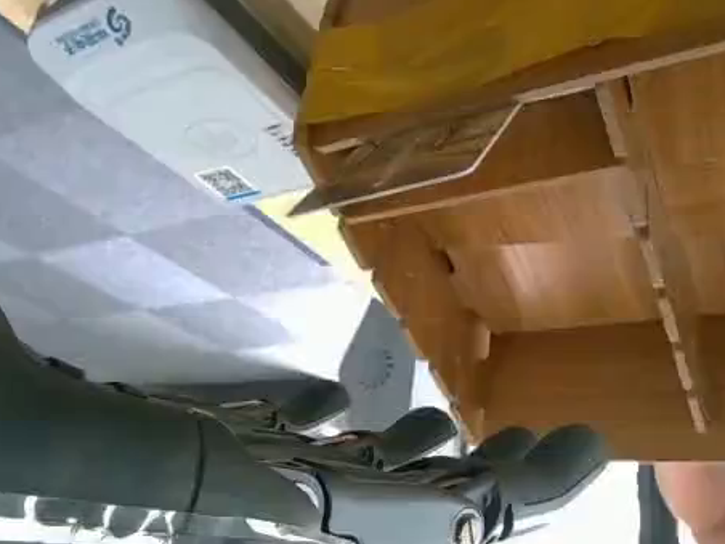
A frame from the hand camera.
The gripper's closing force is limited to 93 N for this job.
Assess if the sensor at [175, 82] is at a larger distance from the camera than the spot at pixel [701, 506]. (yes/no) No.
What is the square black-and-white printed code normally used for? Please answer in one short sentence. It is normally scanned with a camera to retrieve information or open a link.
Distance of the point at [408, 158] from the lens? Around 0.188 m.
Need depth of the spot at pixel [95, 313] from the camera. Around 3.279 m.
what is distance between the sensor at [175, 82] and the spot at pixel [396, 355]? Around 1.276 m.
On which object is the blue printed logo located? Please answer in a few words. On the white device
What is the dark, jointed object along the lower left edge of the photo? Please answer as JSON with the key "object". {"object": "robotic hand"}
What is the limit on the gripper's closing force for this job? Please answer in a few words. 93 N
